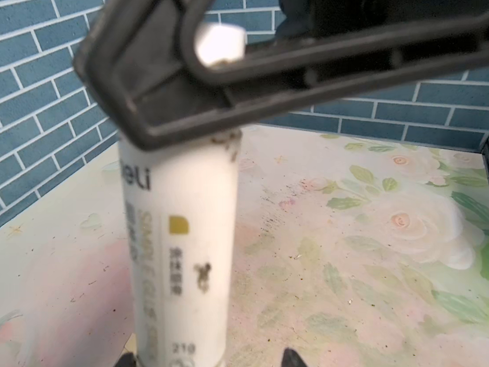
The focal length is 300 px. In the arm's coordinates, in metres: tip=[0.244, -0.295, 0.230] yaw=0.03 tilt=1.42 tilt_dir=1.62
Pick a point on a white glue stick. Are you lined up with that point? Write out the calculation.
White glue stick: pixel (192, 280)
Going straight down, the gripper lands at: (203, 364)
Offset right in the picture ≈ 0.003 m
Offset up in the picture ≈ -0.003 m
Picture right, in the arm's axes = (cos(yaw), sin(yaw)) = (cos(0.03), sin(0.03)) = (1.000, 0.030)
Picture up, in the arm's axes = (-sin(yaw), cos(yaw)) = (-0.030, 1.000)
Move = offset right · picture right + offset up · picture up = 0.003 · (1.000, 0.030) + (-0.003) · (-0.030, 1.000) = (0.003, -0.003) m
Target = tip + move = (0.244, -0.295) + (0.003, -0.003) = (0.247, -0.298) m
Distance to move = √(0.003² + (-0.003)²) = 0.004 m
Lined up (within 0.02 m)? 0.004 < 0.02, so yes
